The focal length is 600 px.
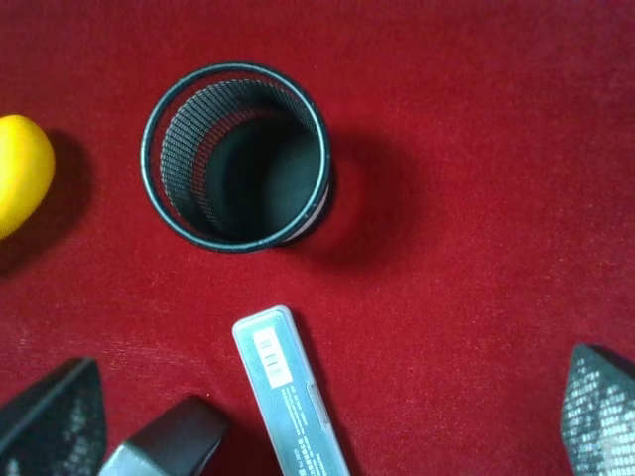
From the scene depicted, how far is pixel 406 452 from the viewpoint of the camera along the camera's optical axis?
1.191ft

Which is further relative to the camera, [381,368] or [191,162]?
[381,368]

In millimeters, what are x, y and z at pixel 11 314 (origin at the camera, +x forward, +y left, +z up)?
(384, 194, -48)

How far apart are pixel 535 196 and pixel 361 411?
0.165 metres

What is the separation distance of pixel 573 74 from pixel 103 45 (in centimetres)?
29.0

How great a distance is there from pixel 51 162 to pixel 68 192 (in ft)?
0.085

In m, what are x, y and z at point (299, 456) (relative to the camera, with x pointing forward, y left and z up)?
(0.354, 0.012, -0.127)

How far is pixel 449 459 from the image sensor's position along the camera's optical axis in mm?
361

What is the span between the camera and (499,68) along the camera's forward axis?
367mm

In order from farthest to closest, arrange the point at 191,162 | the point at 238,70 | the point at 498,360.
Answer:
the point at 498,360
the point at 191,162
the point at 238,70

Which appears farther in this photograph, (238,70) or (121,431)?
(121,431)

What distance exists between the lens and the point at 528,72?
0.366m

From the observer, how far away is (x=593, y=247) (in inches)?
14.13

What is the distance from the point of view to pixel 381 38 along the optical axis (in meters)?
0.373

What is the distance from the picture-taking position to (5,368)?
1.258 feet

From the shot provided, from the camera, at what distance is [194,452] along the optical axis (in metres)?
0.308

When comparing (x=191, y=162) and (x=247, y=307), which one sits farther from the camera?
(x=247, y=307)

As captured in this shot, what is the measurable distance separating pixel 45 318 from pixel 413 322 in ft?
0.752

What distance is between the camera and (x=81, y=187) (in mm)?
384

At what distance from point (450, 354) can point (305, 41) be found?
0.694ft

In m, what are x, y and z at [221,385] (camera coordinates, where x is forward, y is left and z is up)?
(0.373, 0.060, -0.090)

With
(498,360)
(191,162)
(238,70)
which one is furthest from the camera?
(498,360)

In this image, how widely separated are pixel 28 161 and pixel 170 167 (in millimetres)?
103
